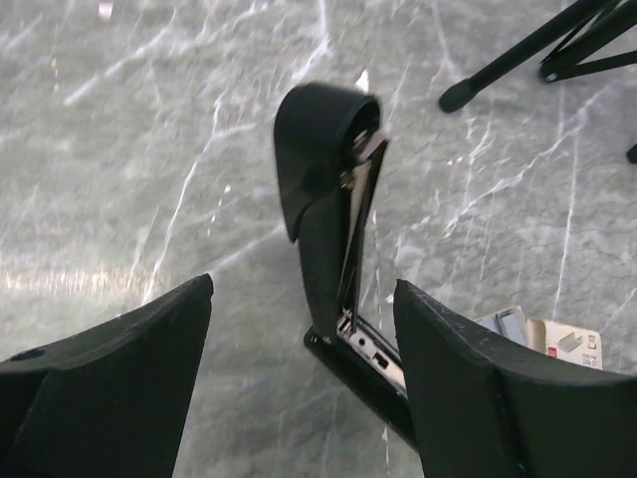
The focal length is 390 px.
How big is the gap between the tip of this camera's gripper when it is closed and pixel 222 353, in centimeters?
9.6

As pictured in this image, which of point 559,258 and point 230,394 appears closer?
point 230,394

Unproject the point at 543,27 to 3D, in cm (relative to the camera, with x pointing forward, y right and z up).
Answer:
(25.0, 14.7, 13.9)

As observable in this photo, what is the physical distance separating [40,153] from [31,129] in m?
0.015

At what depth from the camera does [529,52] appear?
0.260m

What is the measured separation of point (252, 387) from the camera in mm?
221

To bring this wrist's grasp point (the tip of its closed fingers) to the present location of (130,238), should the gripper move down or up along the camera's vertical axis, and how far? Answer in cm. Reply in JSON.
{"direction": "up", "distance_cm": 1.9}

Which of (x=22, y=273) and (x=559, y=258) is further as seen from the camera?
(x=559, y=258)

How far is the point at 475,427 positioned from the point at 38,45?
0.285m

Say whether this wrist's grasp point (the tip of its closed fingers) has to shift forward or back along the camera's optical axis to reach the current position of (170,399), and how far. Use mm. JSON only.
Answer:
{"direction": "back", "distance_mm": 38}

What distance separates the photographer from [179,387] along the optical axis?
11.8cm

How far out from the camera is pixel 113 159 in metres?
0.223

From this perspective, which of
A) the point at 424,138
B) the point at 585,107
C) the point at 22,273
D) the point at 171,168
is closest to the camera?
the point at 22,273

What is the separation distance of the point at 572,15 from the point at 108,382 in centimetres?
30.7

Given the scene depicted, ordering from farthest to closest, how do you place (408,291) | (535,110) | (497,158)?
(535,110), (497,158), (408,291)

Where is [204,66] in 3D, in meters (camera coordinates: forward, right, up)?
(0.254, -0.074, 0.115)

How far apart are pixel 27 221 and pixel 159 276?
72 millimetres

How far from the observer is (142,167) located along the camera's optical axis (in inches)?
8.97

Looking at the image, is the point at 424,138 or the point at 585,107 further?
the point at 585,107

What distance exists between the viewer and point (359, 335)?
229 millimetres

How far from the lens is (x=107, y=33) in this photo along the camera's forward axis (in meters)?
0.238

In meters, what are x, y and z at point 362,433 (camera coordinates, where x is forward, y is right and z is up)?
(0.236, 0.028, -0.117)

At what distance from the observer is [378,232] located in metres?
0.269

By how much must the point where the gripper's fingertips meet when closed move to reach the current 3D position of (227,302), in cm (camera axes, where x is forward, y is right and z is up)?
(7.8, -4.6, -1.8)

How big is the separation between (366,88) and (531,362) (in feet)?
0.858

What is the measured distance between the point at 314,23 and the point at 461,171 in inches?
6.29

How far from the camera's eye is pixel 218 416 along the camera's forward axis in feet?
0.696
